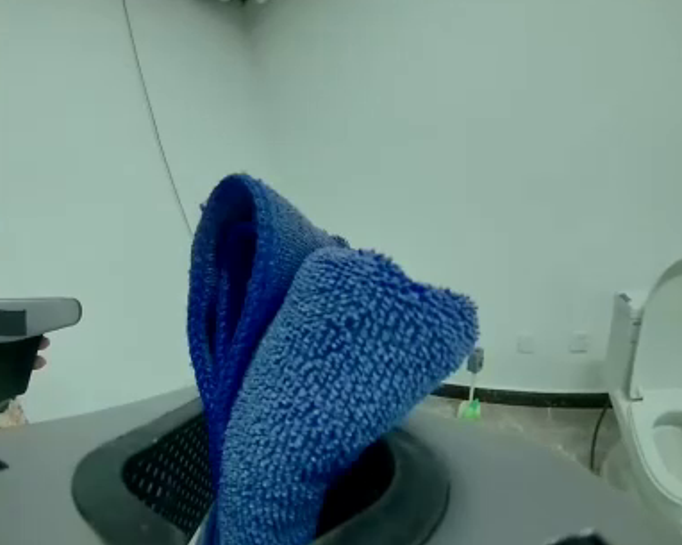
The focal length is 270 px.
Q1. Pixel (275, 79) from pixel (272, 179), distance (m)? Return JSON.
A1. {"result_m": 0.65}

Q2. Depth to pixel (272, 179), please. Use m. Return JSON.
A2. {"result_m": 1.55}

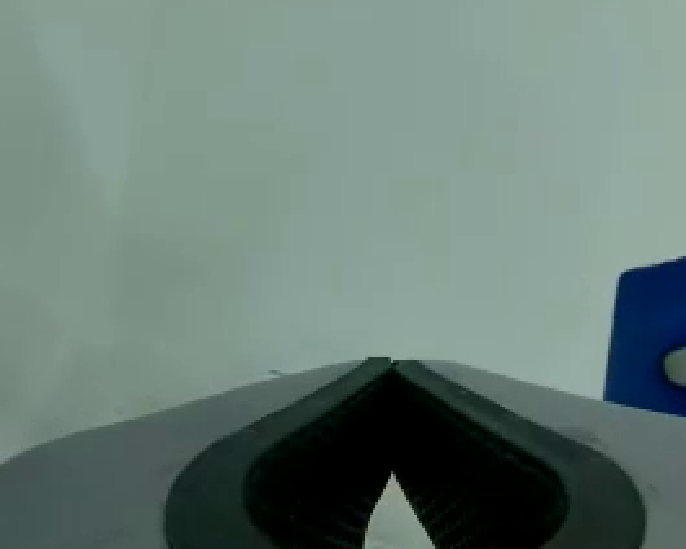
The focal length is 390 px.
Q3. Pixel (454, 84) from pixel (498, 314), distance (m)? Return JSON.
A3. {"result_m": 0.46}

Q4. Depth to pixel (648, 60), please. Use m. Return JSON.
A4. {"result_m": 0.52}

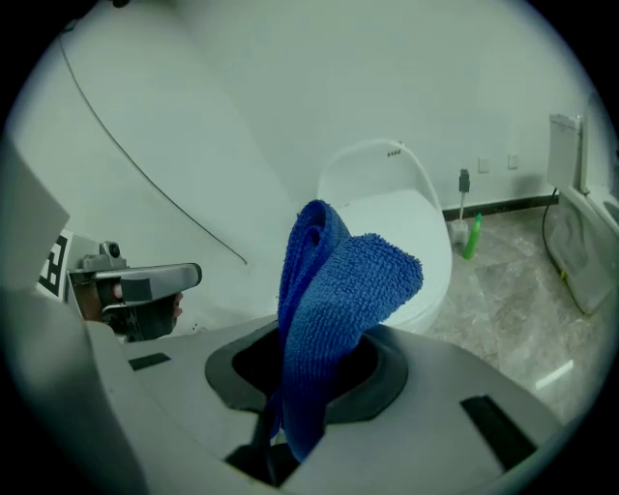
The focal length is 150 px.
Q5. Pixel (230, 189) from pixel (385, 197), distance (m)? Return JSON.
A5. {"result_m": 0.69}

Q6. Depth to pixel (342, 324), please. Use m. Return JSON.
A6. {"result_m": 0.05}

